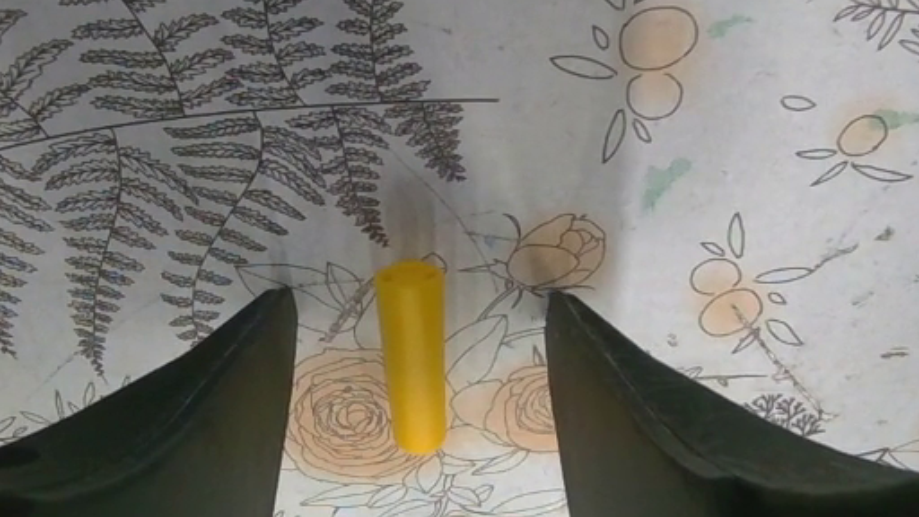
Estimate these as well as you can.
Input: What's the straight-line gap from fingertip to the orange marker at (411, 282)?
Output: 0.4 inches
